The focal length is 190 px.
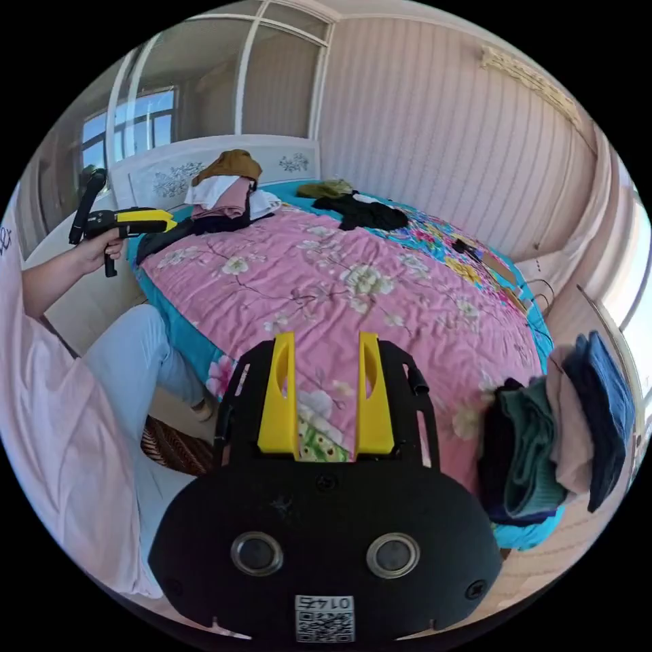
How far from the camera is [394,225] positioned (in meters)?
0.894

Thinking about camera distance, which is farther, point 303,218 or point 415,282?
point 303,218

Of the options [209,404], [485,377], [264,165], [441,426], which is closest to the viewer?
[441,426]

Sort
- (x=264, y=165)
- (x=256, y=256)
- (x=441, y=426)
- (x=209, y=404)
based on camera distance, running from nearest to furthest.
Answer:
(x=441, y=426) → (x=256, y=256) → (x=209, y=404) → (x=264, y=165)

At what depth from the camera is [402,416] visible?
67 mm

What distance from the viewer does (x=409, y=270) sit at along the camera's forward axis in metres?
0.583

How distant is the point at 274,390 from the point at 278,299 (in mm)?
383

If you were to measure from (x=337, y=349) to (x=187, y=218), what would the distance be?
3.421 feet

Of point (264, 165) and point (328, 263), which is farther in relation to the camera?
point (264, 165)

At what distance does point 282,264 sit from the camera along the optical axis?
52.7 centimetres

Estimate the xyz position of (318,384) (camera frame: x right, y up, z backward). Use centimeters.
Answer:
(-1.5, -8.6, -31.4)

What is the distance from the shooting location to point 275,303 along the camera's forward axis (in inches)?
16.70

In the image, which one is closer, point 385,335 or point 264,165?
point 385,335

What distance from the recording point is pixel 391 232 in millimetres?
845

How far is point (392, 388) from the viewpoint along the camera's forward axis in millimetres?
79

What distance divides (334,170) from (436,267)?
1639mm

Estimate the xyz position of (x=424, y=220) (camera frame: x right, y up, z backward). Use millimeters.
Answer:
(703, 816, -1139)

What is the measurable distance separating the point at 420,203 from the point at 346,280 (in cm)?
148.7

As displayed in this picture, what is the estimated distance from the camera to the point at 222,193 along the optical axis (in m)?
0.523

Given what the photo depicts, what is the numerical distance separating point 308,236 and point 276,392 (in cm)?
71.3

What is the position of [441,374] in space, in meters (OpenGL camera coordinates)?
(0.236, -0.086, -0.349)

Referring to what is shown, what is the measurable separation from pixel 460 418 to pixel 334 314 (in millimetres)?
340

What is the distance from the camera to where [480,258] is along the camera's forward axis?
88.7 cm
